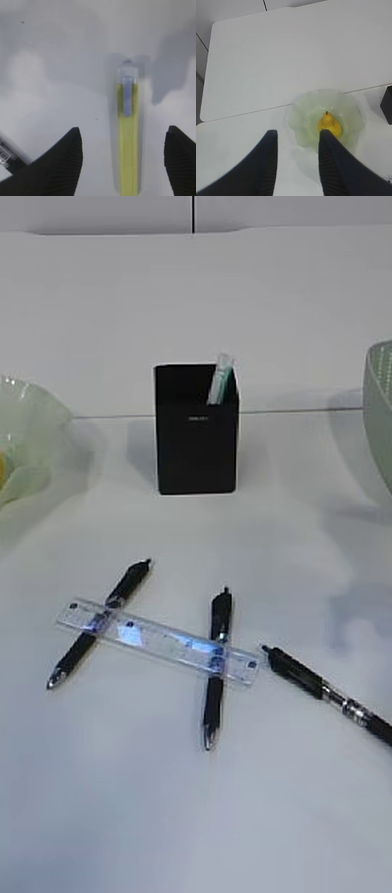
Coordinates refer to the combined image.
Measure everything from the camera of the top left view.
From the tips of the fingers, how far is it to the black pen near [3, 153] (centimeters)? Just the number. 11
